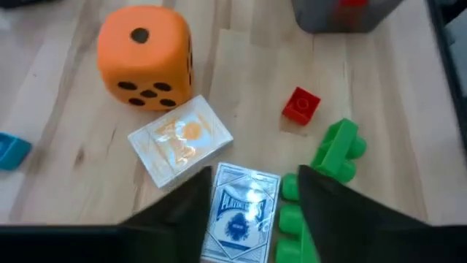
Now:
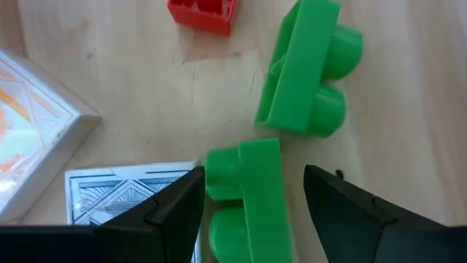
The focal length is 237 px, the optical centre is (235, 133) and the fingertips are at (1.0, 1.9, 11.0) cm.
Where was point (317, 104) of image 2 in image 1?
[343, 166]
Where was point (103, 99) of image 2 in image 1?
[236, 136]
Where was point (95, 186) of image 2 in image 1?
[230, 173]
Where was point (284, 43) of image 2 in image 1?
[330, 136]
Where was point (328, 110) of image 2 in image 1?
[348, 170]
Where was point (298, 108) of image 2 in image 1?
[335, 164]
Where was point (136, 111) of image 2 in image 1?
[251, 146]
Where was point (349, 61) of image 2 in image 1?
[360, 151]
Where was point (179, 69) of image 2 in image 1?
[276, 133]
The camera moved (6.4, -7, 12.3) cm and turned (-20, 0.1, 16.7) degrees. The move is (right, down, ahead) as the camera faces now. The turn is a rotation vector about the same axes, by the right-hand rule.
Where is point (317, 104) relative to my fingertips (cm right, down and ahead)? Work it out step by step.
Match in image 1: (343, 166)
Lens distortion: small
With the camera's turn undone = (343, 166) rotated by (20, -0.1, -16.7) degrees = (339, 49)
Shift in y = 49 − 104 = -55 px
Pixels from centre = 49 − 133 = -84 px
Depth = (focal length × move down − pixels from centre × move ahead) ÷ shift = (237 × (-7) − (-84) × 12.3) ÷ (-55) = (-1659 − (-1033.2)) ÷ (-55) = -625.8 ÷ (-55) = 11.4 cm
Right of the camera = (x − centre x) × depth ÷ focal length = (317 − 235) × 11.4 ÷ 237 = 3.9 cm
Down from the camera = (y − centre y) × depth ÷ focal length = (104 − 133) × 11.4 ÷ 237 = -1.4 cm
Offset = (right, down, depth) − fingertips = (3.9, -1.4, 11.4) − (1.0, 1.9, 11.0) = (2.9, -3.3, 0.4) cm
Between the fingers? no
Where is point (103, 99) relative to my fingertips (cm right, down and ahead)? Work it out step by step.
Match in image 1: (236, 136)
Lens distortion: small
With the camera's turn undone = (236, 136) rotated by (20, -0.1, -16.7) degrees = (224, 51)
Shift in x = 224 − 103 = 121 px
Pixels from centre = 224 − 235 = -11 px
Depth = (focal length × move right − pixels from centre × move ahead) ÷ shift = (237 × 6.4 − (-11) × 12.3) ÷ 121 = (1516.8 − (-135.3)) ÷ 121 = 1652.1 ÷ 121 = 13.7 cm
Right of the camera = (x − centre x) × depth ÷ focal length = (103 − 235) × 13.7 ÷ 237 = -7.6 cm
Down from the camera = (y − centre y) × depth ÷ focal length = (99 − 133) × 13.7 ÷ 237 = -2.0 cm
Offset = (right, down, depth) − fingertips = (-7.6, -2.0, 13.7) − (1.0, 1.9, 11.0) = (-8.6, -3.9, 2.7) cm
Between the fingers? no
